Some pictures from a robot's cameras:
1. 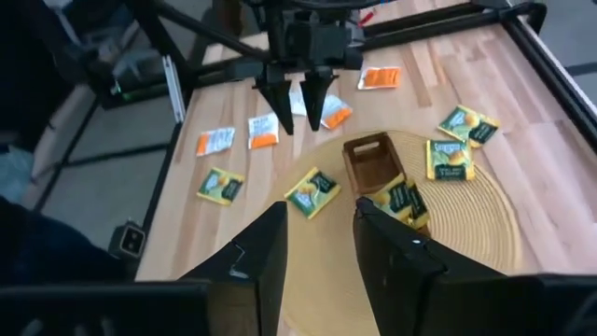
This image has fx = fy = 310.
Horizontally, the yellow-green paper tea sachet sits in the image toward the right.
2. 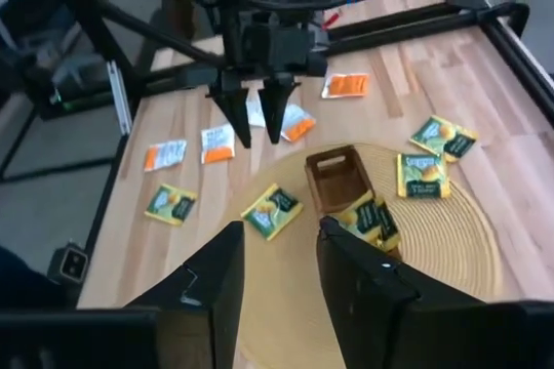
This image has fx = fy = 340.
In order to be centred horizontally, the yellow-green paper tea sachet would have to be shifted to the left.
